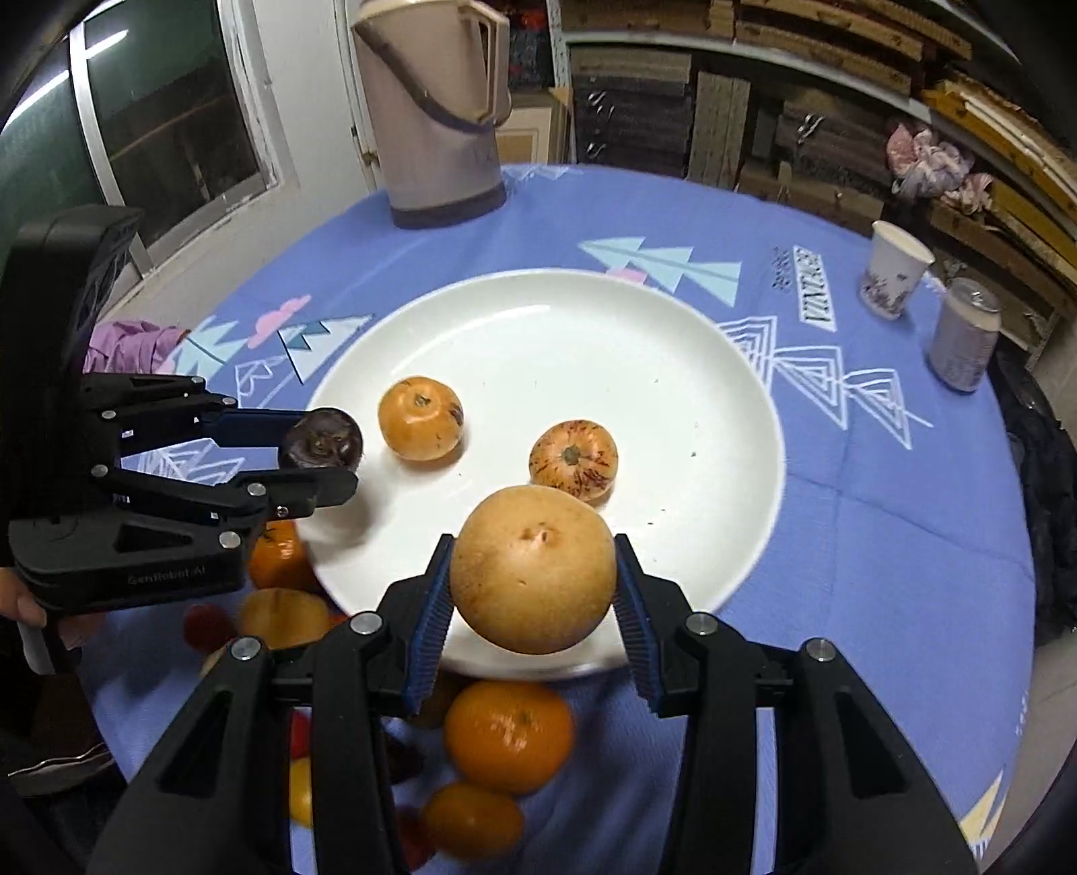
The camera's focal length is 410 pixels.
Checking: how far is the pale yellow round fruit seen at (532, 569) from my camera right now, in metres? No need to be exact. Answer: 0.09
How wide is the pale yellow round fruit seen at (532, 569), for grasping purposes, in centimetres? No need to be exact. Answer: 4
